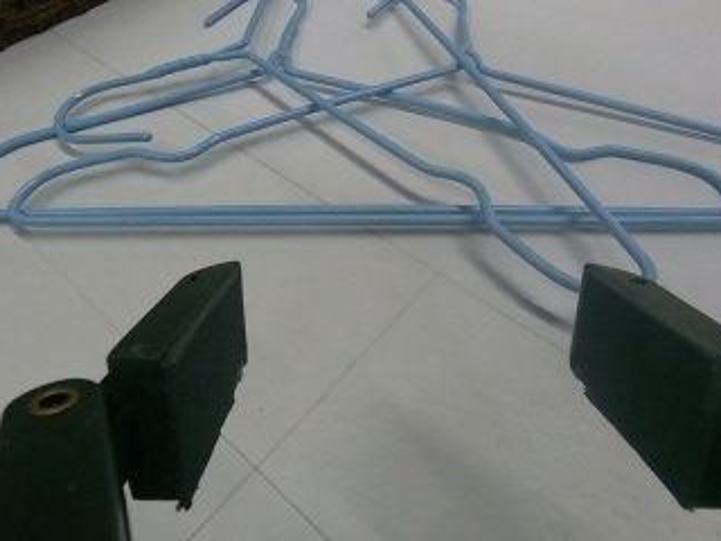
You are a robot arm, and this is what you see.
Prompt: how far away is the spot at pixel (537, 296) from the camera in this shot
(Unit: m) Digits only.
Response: 0.178

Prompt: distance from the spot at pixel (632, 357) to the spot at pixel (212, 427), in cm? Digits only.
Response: 7.1

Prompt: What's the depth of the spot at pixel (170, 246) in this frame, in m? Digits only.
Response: 0.197

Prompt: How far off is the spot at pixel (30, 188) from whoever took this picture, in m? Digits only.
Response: 0.215

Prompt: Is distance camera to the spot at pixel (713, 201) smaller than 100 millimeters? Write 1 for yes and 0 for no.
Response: 0

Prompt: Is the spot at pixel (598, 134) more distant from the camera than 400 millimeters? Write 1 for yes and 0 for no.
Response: 0

